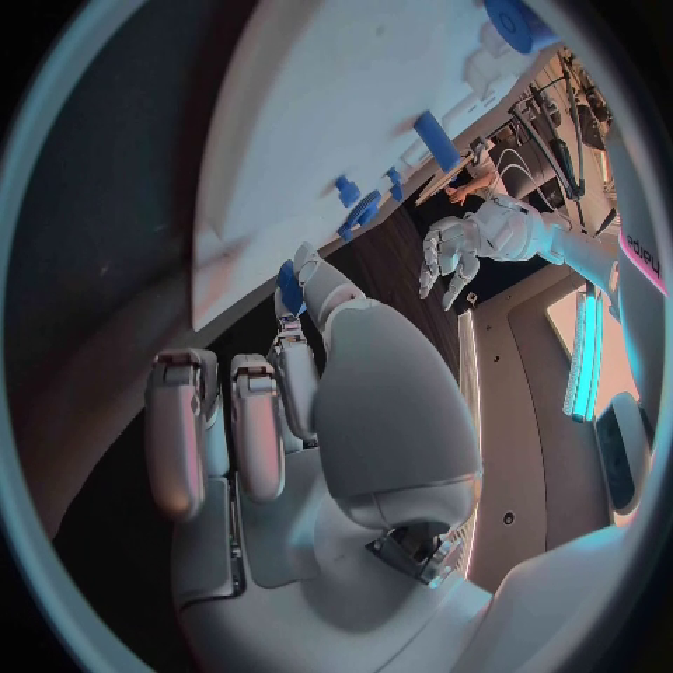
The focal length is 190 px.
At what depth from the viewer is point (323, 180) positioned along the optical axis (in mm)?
91

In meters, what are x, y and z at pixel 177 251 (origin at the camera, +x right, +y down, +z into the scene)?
(-0.076, -0.034, 0.071)

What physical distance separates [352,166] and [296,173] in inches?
2.02

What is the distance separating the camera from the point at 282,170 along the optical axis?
61 mm

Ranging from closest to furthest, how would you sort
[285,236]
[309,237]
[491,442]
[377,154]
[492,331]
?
1. [377,154]
2. [285,236]
3. [309,237]
4. [491,442]
5. [492,331]

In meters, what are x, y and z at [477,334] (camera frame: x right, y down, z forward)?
(1.883, -0.027, 2.010)

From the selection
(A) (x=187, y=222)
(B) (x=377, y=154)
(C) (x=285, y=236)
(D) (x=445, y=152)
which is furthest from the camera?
(C) (x=285, y=236)

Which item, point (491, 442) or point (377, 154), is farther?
point (491, 442)

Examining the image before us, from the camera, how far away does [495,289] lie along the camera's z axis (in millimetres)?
2139

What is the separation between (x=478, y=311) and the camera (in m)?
2.248

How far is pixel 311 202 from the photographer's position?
0.354 feet

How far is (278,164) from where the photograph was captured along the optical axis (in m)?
0.056

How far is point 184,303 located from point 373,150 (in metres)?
0.154

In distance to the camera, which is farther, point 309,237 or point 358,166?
point 309,237

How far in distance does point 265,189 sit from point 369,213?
21.4 centimetres

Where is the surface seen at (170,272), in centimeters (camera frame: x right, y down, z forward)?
(-8.6, -2.7, 7.7)

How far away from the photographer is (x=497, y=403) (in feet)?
4.068

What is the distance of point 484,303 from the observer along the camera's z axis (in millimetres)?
2267

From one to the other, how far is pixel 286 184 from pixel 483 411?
1934 millimetres

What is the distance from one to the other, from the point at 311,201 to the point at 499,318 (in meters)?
2.765

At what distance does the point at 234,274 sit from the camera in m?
0.135

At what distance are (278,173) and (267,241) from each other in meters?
0.077

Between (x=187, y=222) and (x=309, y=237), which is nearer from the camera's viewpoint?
(x=187, y=222)
